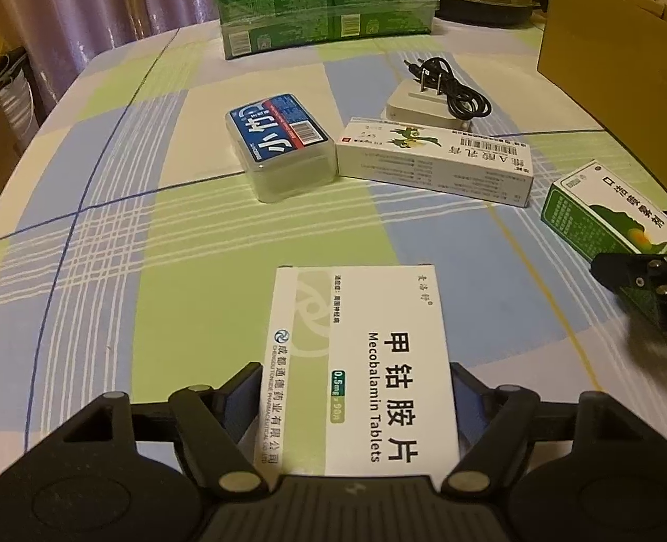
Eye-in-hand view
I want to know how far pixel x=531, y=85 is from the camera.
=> 337 millimetres
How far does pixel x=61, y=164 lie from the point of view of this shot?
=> 301 millimetres
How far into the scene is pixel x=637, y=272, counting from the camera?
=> 147 millimetres
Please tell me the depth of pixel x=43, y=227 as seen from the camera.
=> 248 millimetres
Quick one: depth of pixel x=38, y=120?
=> 1097 millimetres
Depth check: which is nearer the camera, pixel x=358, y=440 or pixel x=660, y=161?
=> pixel x=358, y=440
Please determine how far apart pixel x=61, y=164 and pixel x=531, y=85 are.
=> 476 millimetres
